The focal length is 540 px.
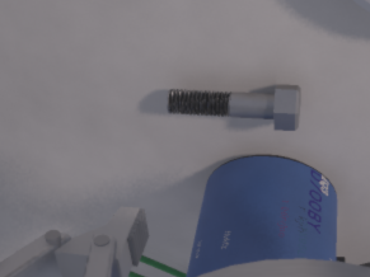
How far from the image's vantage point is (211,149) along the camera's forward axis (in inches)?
11.25

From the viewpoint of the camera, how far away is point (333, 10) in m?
0.207

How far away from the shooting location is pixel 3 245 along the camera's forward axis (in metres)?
0.436

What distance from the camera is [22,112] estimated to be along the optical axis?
301 mm

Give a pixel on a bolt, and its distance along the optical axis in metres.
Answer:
[241, 104], 0.239 metres

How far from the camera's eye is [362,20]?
207 millimetres
